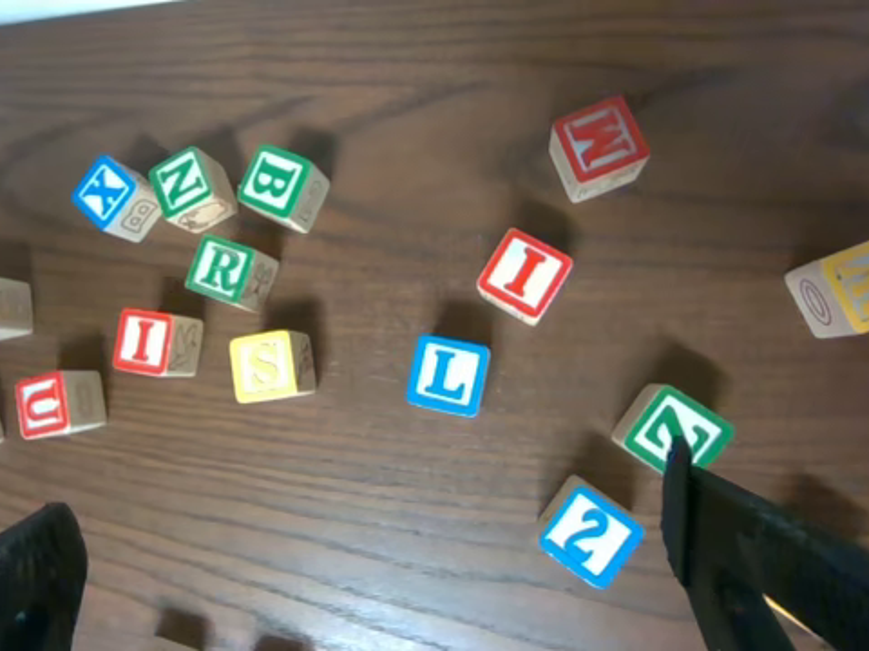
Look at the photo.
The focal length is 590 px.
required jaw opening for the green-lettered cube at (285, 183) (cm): 3.9
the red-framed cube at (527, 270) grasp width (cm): 2.9
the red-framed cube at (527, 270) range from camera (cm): 24.3
